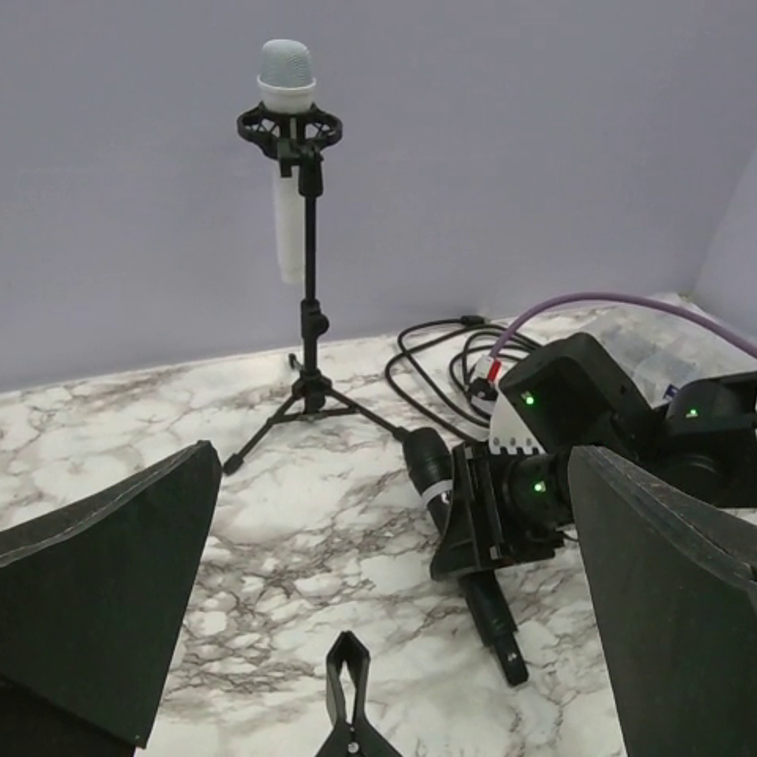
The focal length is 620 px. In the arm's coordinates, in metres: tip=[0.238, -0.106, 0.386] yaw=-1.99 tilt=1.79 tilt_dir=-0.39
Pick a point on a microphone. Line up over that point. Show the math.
Microphone: at (491, 607)
Spot straight below the gripper: (360, 735)
Gap right in the picture ≈ 0.102 m
Gap up in the picture ≈ 0.181 m
Picture right, in the arm's axes = (cos(yaw), sin(yaw)) = (cos(-1.99), sin(-1.99)) = (-0.407, -0.913)
Picture up, in the arm's axes = (-sin(yaw), cos(yaw)) = (0.913, -0.407)
Move = gap right × picture right + gap up × picture up = 0.102 × (-0.407, -0.913) + 0.181 × (0.913, -0.407) = (0.124, -0.167) m
Goal = tip + move = (0.238, -0.106) + (0.124, -0.167) = (0.362, -0.273) m
Length of the move = √(0.124² + (-0.167)²) = 0.208 m
Lined up before moving (within 0.02 m)? 0.208 ≥ 0.02, so no
